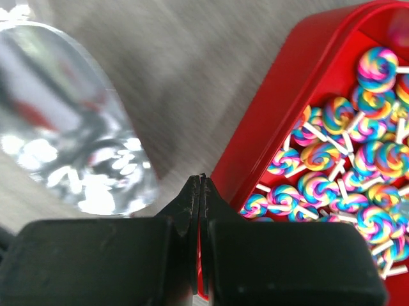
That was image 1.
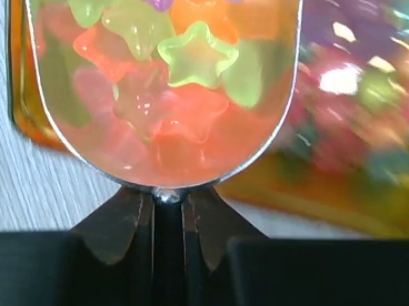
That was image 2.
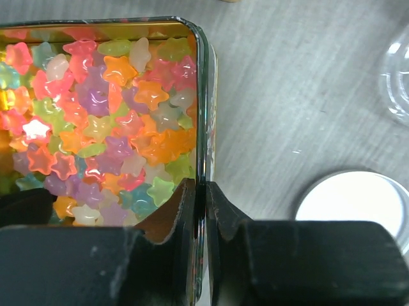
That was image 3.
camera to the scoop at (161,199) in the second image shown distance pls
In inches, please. 4.1in.
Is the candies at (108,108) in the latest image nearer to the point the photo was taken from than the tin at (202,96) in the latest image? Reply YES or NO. NO.
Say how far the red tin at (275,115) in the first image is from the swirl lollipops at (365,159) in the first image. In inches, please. 3.6in.
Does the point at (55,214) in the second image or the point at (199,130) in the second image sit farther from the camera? The point at (55,214) in the second image.
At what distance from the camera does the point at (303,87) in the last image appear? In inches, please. 6.9in.
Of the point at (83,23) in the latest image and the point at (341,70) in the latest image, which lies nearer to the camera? The point at (83,23) in the latest image.
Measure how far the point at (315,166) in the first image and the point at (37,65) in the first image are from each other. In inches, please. 6.4in.
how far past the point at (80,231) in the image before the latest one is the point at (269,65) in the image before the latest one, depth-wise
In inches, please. 1.2in.
